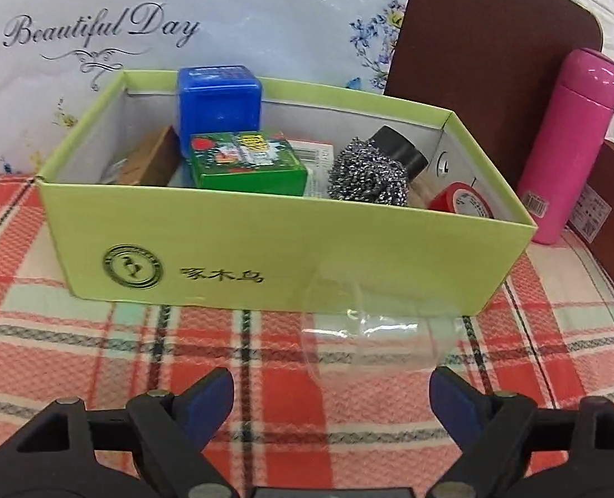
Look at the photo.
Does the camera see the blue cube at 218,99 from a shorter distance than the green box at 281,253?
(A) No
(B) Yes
A
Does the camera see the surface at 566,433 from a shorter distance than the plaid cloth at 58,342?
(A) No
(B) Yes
B
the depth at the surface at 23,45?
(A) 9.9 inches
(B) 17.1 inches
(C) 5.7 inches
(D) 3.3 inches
A
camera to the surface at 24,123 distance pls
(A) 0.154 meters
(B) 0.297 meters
B
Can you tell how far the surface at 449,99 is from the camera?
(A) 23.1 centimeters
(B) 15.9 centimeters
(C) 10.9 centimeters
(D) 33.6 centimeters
D
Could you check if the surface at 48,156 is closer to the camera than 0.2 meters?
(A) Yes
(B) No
B
